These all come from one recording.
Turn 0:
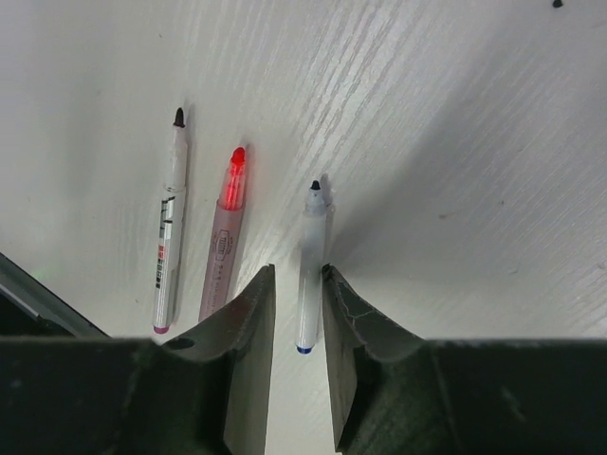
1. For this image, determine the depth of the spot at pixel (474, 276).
12.8 cm
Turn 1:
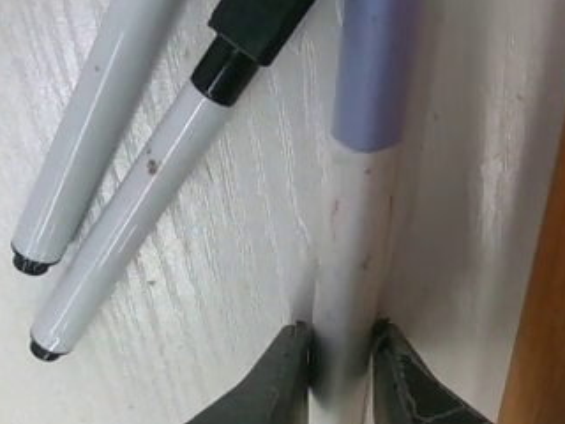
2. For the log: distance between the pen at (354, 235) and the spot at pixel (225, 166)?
3.0 cm
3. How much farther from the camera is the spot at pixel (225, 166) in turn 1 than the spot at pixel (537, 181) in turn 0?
2.9 cm
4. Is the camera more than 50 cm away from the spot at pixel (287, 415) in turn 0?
nope
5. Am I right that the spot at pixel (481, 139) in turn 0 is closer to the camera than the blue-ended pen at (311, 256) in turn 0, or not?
yep
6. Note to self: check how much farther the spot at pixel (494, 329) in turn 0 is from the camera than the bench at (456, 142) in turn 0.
2.3 cm
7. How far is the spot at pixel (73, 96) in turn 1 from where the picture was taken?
12.9 cm
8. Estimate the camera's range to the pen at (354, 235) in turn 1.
12.4 cm
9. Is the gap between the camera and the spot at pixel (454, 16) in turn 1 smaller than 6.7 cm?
nope
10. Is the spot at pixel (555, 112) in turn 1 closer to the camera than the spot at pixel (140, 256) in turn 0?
yep
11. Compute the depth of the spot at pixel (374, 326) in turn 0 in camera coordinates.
8.5 cm
